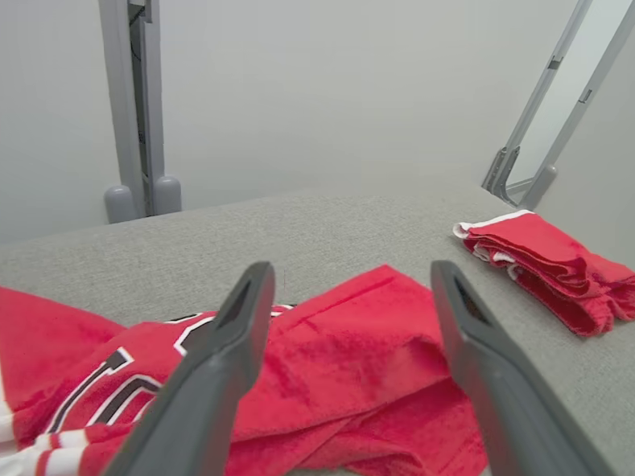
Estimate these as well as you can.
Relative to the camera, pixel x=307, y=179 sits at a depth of 80.8 centimeters.
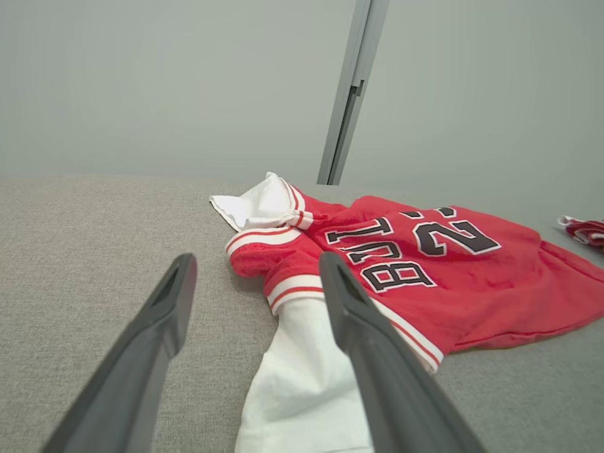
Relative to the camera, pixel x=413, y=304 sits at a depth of 23.8 centimeters.
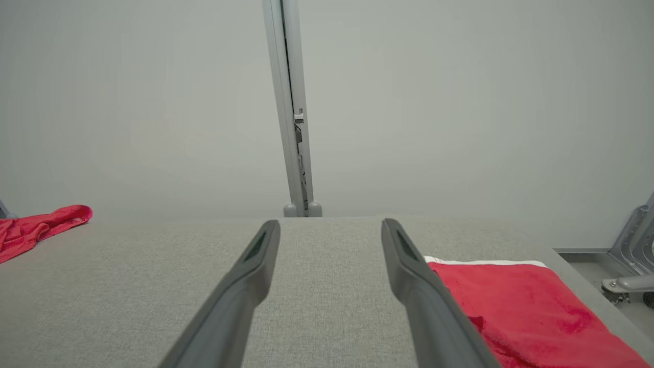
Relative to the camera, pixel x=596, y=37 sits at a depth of 49.9 centimeters.
